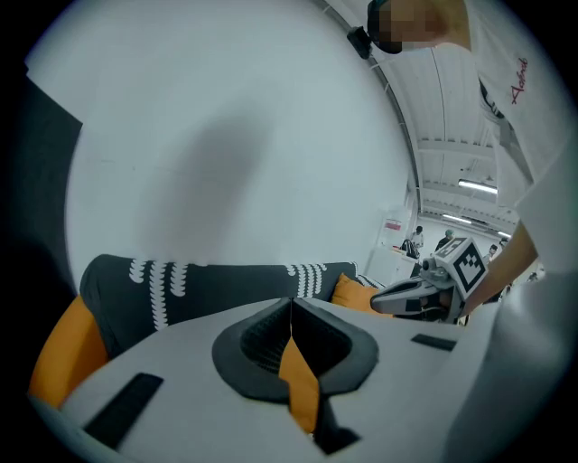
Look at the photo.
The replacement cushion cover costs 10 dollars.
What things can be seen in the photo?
Grippers, orange cushions, a dark cover with white patterns, a white wall, a person, ceiling lights
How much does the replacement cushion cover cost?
10 dollars
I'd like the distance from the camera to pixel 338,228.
891 mm.
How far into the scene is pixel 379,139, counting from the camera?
1059 mm.
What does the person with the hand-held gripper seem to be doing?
Handling or arranging cushions on a sofa
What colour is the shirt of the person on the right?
White
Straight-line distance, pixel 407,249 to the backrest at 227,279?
2799 mm.
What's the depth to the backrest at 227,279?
450 mm.
